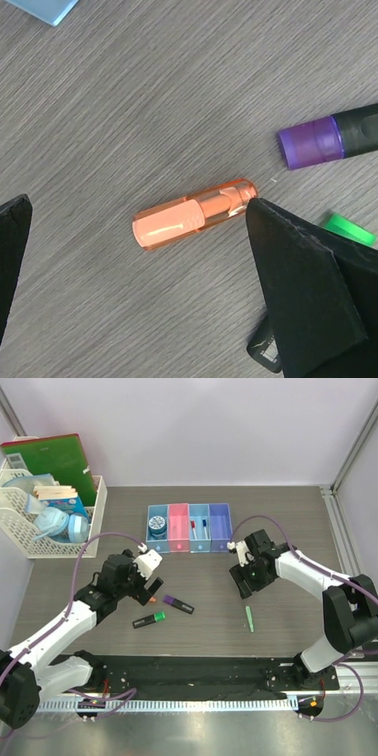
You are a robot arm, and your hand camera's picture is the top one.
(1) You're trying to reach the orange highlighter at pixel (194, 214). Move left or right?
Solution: right
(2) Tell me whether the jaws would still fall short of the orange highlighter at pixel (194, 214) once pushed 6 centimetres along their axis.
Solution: no
